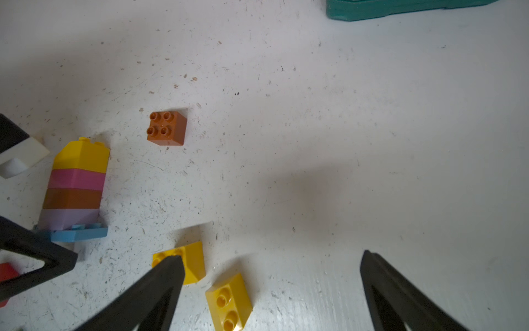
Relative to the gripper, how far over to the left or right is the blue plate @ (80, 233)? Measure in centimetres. It comes to 19.5 centimetres to the left.
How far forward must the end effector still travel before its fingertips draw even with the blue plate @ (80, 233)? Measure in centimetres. Close to 7.5 centimetres.
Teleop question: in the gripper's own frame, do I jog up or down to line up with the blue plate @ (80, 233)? The gripper should go down.
